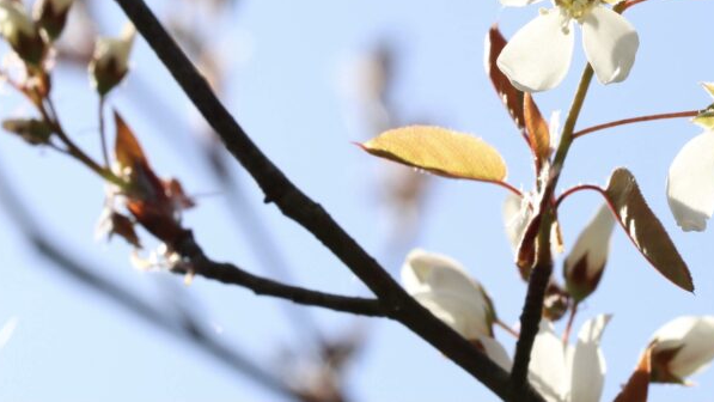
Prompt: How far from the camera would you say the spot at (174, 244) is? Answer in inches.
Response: 8.0 in.

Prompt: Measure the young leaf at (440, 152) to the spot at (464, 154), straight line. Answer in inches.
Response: 0.1 in.

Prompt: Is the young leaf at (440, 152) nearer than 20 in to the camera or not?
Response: Yes.

